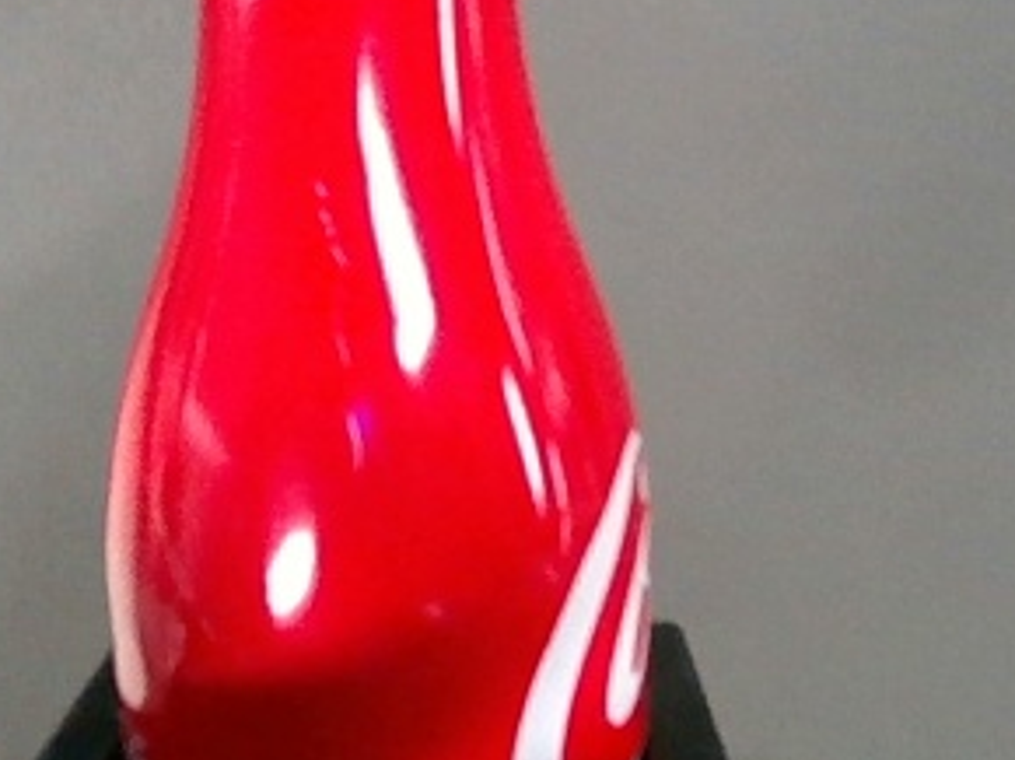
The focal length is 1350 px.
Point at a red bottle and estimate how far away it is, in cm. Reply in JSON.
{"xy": [379, 523], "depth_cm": 10.5}
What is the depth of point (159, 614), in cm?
11.2
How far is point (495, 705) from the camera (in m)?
0.11
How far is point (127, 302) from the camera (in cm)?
40.7
